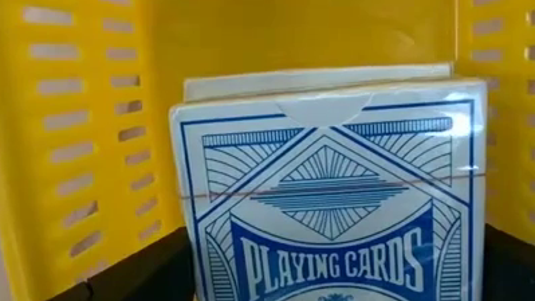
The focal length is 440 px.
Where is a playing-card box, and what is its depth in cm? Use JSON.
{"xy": [334, 255], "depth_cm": 9.0}
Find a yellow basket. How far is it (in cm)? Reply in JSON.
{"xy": [58, 122], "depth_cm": 9.1}
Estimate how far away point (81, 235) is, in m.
0.096
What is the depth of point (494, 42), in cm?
10.5
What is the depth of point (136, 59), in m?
0.120
